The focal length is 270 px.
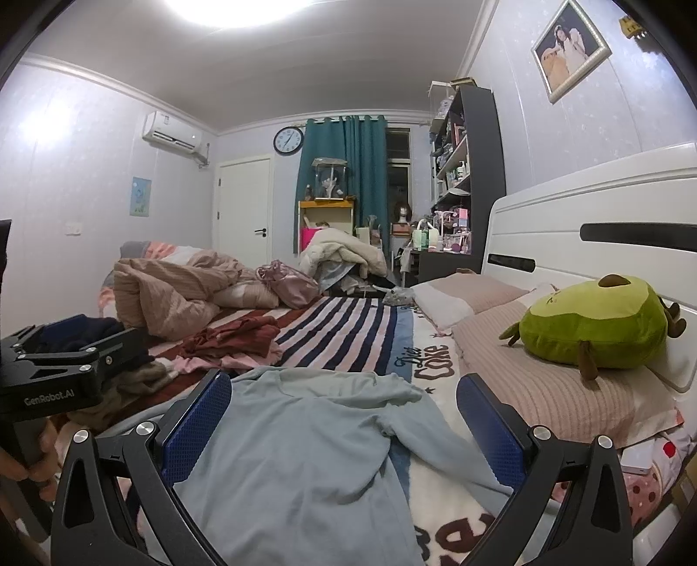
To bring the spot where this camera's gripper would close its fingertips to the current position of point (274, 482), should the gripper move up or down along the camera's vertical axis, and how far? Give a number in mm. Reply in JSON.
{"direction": "down", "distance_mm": 205}

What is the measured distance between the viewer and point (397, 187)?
3.072 m

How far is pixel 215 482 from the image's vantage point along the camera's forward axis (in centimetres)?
26.6

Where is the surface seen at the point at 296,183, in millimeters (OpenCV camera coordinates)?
(-567, -1405, 3128)

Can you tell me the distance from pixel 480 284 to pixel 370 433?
960 mm

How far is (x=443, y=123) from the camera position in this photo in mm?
1967

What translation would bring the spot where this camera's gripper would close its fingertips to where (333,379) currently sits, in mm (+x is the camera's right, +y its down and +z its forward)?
(-20, 154, 464)

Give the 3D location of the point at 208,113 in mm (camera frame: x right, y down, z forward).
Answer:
(-1761, -2398, 2586)

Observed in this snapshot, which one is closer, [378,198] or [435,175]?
[435,175]

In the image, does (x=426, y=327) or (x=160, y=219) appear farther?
(x=160, y=219)

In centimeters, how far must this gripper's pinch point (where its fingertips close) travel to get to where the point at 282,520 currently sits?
24.4

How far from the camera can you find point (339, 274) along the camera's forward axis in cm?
205.0

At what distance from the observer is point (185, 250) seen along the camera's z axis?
120.8cm

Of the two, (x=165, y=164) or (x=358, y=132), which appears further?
(x=358, y=132)

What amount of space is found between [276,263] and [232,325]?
0.634 meters

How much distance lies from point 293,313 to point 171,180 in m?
2.662

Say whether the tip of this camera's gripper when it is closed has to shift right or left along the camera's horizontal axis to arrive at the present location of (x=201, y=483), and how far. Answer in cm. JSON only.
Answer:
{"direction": "left", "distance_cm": 19.0}

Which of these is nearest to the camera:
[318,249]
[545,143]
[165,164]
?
[545,143]

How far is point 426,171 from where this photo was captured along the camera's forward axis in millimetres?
2915

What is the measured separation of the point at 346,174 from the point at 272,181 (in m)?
1.016

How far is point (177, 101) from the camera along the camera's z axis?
210.9 cm

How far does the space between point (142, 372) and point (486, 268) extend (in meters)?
1.631

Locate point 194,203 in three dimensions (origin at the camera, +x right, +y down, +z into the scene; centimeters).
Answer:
(-195.1, -123.2, 302.0)

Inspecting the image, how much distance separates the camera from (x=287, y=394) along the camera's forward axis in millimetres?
524

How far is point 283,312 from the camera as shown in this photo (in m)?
1.182

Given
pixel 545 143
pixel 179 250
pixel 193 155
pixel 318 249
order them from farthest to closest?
pixel 193 155
pixel 318 249
pixel 179 250
pixel 545 143

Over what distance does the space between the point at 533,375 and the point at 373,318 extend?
79.5 centimetres
